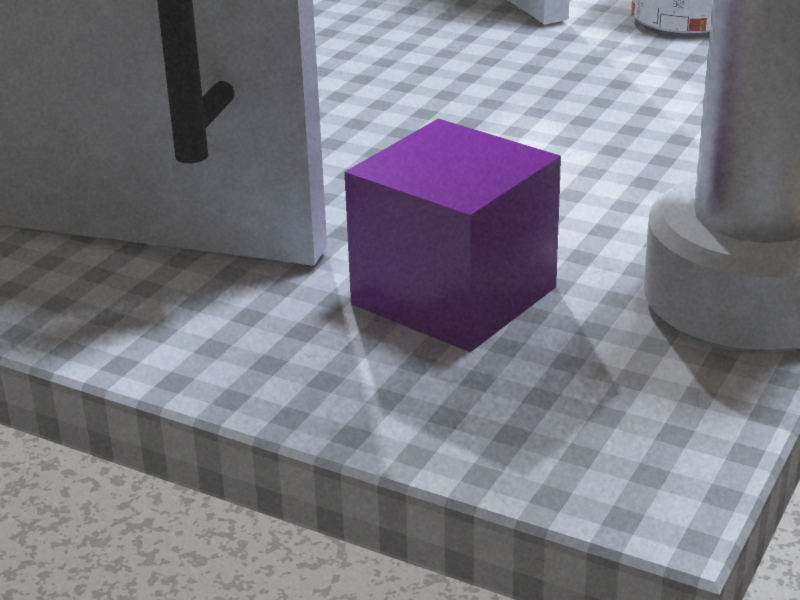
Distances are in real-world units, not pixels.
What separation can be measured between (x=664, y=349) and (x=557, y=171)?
6.9cm

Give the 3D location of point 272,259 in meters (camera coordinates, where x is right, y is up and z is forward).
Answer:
(-0.046, 0.015, 0.533)

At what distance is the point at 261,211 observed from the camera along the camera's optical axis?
52.4cm

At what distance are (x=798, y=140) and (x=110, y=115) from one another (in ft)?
0.77

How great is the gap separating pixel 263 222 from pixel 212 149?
32 mm

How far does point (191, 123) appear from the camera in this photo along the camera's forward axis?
18.58 inches

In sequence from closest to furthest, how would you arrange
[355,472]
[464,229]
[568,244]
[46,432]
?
[355,472]
[464,229]
[46,432]
[568,244]

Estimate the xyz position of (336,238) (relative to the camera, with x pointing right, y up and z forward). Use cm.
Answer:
(-2.4, 2.3, 55.1)

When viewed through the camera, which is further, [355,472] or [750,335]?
[750,335]

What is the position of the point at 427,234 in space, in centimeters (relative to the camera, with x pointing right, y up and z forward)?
(0.9, 2.1, 47.3)

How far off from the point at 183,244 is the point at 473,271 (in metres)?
0.13

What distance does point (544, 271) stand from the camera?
0.51 metres

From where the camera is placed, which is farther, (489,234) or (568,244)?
(568,244)

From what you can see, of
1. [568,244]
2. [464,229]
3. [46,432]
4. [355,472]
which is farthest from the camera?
[568,244]

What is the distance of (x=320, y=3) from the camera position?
764 millimetres

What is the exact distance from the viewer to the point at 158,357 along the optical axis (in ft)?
1.59

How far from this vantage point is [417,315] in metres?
0.49

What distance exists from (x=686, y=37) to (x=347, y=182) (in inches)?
11.32

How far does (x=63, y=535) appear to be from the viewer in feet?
4.54

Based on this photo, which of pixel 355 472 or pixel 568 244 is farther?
pixel 568 244

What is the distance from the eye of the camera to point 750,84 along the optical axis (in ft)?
1.46

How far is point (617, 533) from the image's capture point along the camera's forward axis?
1.331 ft

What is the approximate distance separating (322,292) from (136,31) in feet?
0.36
